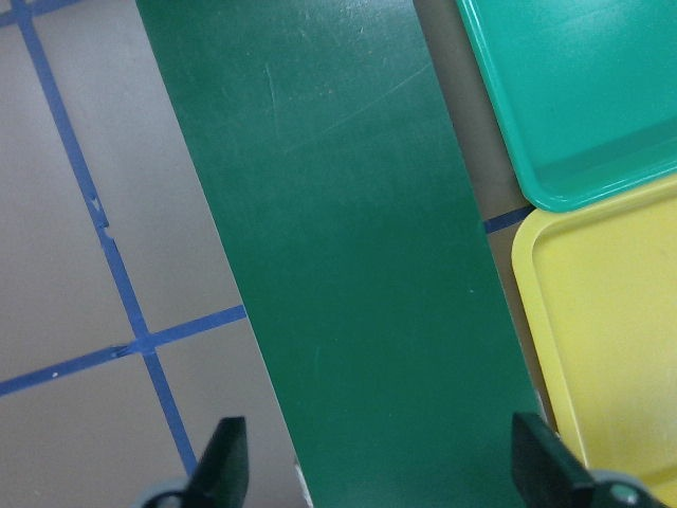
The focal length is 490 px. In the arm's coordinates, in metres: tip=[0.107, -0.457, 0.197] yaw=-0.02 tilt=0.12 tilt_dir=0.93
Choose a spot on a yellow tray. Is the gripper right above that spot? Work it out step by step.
Yellow tray: pixel (596, 267)
Going straight down, the gripper lands at: (346, 349)
Offset right in the picture ≈ 0.190 m
Offset up in the picture ≈ 0.041 m
Picture right, in the arm's axes = (cos(yaw), sin(yaw)) = (cos(-0.02), sin(-0.02)) = (1.000, -0.020)
Picture up, in the arm's axes = (-sin(yaw), cos(yaw)) = (0.020, 1.000)
Move = offset right × picture right + offset up × picture up = 0.190 × (1.000, -0.020) + 0.041 × (0.020, 1.000) = (0.191, 0.037) m
New position = tip + move = (0.107, -0.457) + (0.191, 0.037) = (0.298, -0.420) m
Length of the move = √(0.191² + 0.037²) = 0.195 m
Lined up (within 0.02 m)? 0.195 ≥ 0.02, so no
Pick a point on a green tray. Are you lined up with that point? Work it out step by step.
Green tray: pixel (579, 73)
Going straight down, the gripper lands at: (346, 349)
Offset right in the picture ≈ 0.173 m
Offset up in the picture ≈ 0.180 m
Picture right, in the arm's axes = (cos(yaw), sin(yaw)) = (cos(-0.02), sin(-0.02)) = (1.000, -0.020)
Picture up, in the arm's axes = (-sin(yaw), cos(yaw)) = (0.020, 1.000)
Move = offset right × picture right + offset up × picture up = 0.173 × (1.000, -0.020) + 0.180 × (0.020, 1.000) = (0.177, 0.177) m
New position = tip + move = (0.107, -0.457) + (0.177, 0.177) = (0.284, -0.280) m
Length of the move = √(0.177² + 0.177²) = 0.250 m
Lined up (within 0.02 m)? 0.250 ≥ 0.02, so no
